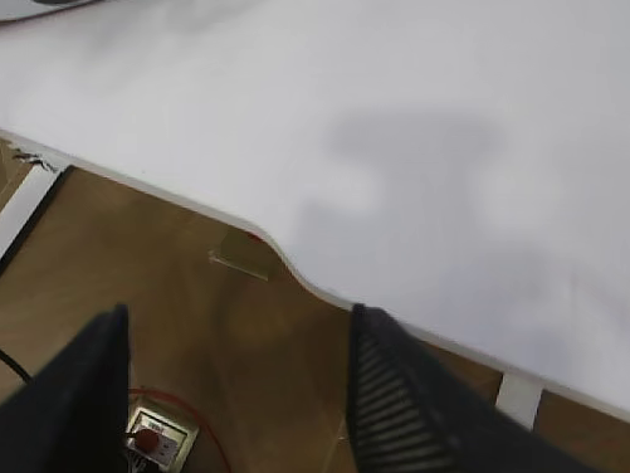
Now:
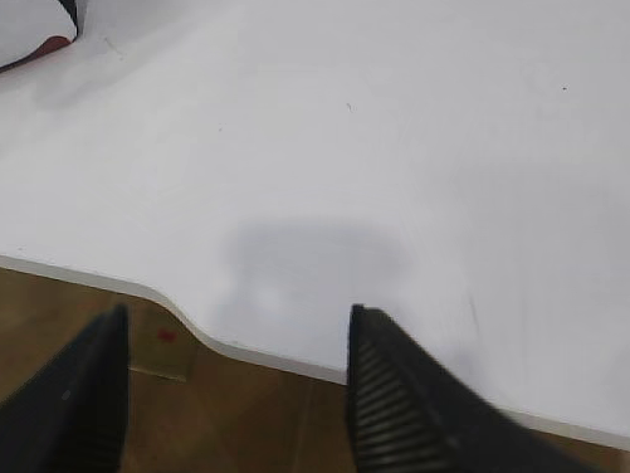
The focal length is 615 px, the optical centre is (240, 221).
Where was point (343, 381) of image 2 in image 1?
[427, 342]
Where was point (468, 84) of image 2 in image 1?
[615, 51]
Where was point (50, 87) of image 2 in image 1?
[181, 10]
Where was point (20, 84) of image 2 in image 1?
[153, 5]
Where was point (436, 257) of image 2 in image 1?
[543, 237]
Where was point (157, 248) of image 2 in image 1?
[268, 190]
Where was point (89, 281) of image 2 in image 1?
[203, 211]
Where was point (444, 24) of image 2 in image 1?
out of view
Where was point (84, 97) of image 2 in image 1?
[213, 24]
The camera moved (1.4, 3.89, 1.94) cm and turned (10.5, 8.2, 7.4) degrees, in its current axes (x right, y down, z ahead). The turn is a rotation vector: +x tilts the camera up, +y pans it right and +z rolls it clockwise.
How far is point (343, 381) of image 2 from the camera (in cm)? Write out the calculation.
Same point in image 1: (427, 342)
Lens distortion: small
Without the rotation = (427, 342) rotated by (-10.5, -8.2, -7.4) degrees = (363, 438)
Disparity in y = 438 - 381 = 57 px
Pixels from centre = 438 - 221 = 217 px
Depth = (focal length * move down - pixels from centre * move ahead) / disparity = (615 * 3.89 - 217 * 1.94) / 57 = (2392.35 - 420.98) / 57 = 1971.37 / 57 = 34.6 cm
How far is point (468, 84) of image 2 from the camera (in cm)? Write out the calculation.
Same point in image 1: (615, 51)
Lens distortion: small
Without the rotation = (615, 51) rotated by (-10.5, -8.2, -7.4) degrees = (477, 139)
Disparity in y = 139 - 84 = 55 px
Pixels from centre = 139 - 221 = -82 px
Depth = (focal length * move down - pixels from centre * move ahead) / disparity = (615 * 3.89 - (-82) * 1.94) / 55 = (2392.35 - (-159.08)) / 55 = 2551.43 / 55 = 46.4 cm
